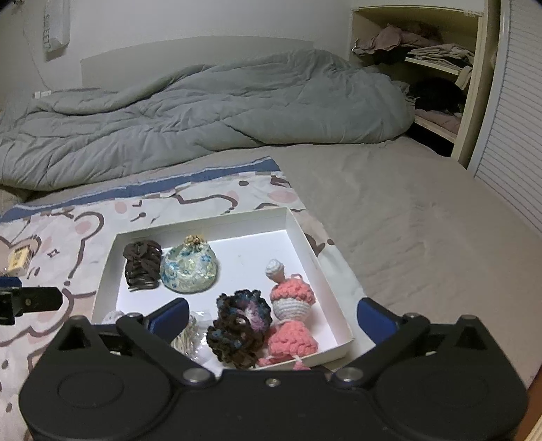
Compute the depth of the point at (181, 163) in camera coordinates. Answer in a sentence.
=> The z-distance from the camera to the point at (181, 163) is 731 mm.
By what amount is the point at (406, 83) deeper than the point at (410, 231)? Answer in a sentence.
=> The extra depth of the point at (406, 83) over the point at (410, 231) is 551 mm.
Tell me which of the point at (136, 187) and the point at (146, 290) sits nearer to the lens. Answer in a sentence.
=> The nearer to the camera, of the point at (136, 187) and the point at (146, 290), is the point at (146, 290).
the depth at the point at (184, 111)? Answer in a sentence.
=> The z-distance from the camera to the point at (184, 111) is 758 mm.
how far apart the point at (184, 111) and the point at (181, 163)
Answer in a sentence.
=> The actual distance between the point at (184, 111) and the point at (181, 163) is close to 187 mm.
